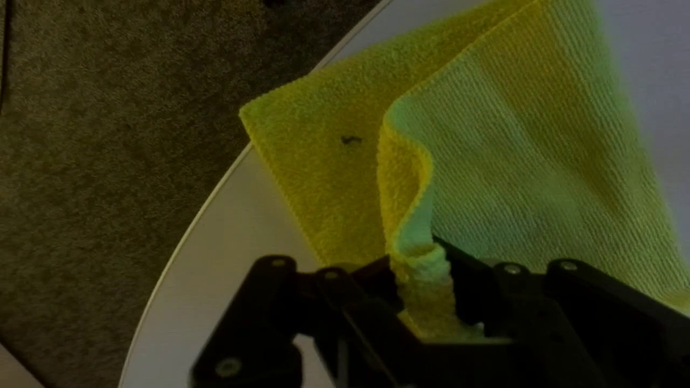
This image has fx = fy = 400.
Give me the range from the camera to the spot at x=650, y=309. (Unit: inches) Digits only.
4.1

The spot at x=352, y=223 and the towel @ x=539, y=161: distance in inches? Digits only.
3.7

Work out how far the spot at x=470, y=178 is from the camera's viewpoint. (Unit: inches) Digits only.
7.2

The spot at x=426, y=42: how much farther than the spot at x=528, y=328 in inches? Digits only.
3.0

